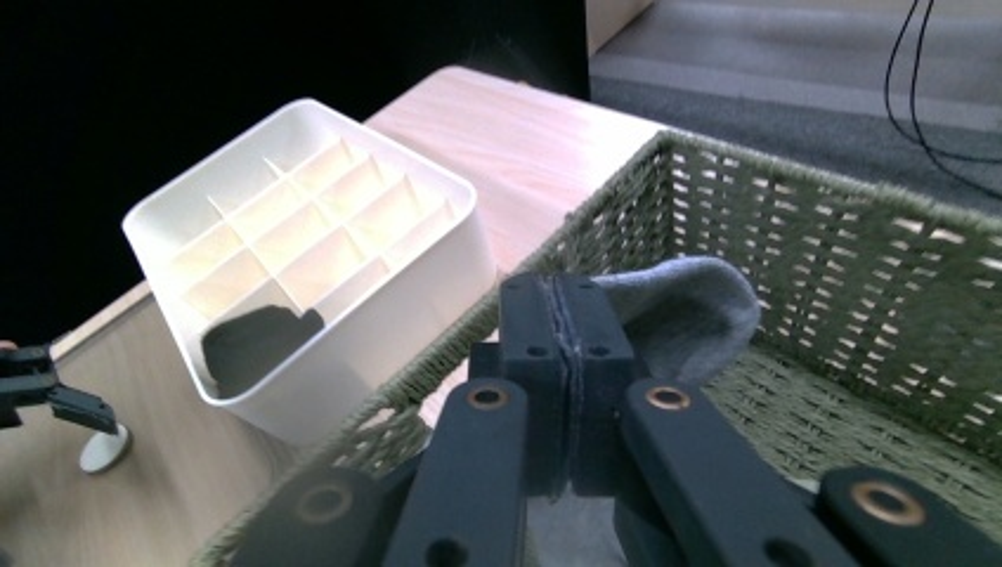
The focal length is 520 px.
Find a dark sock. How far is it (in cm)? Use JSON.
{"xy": [254, 343], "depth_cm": 28.4}
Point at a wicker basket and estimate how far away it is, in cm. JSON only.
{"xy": [828, 237], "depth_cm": 21.3}
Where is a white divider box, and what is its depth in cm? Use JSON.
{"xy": [310, 253], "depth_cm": 38.5}
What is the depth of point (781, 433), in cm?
24.9
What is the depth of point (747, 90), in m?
1.462
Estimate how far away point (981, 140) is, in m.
1.118
